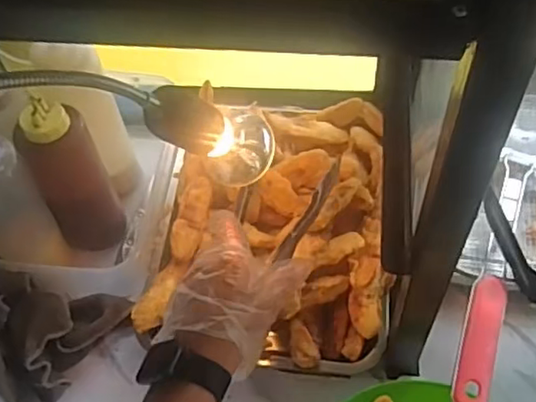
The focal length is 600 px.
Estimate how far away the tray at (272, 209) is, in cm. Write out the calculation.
Opposite edges: (291, 107), (291, 370)
Physical span ≈ 27.9 cm
Span in the image = 370 − 107 = 263 px
Depth = focal length × physical span ÷ span in the image = 600 × 27.9 ÷ 263 = 63.7 cm
